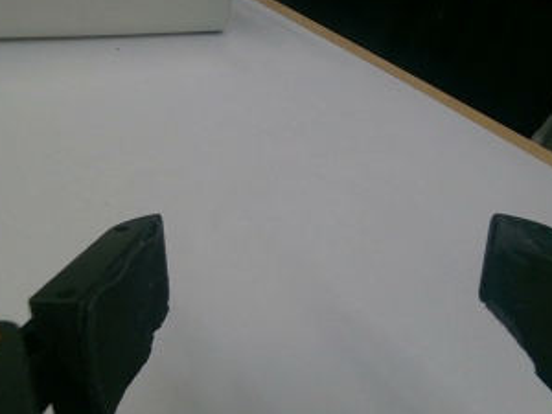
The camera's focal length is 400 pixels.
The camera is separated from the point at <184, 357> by 0.156 m.
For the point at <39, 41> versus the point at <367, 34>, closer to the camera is the point at <39, 41>.
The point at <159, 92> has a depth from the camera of 0.304 m.
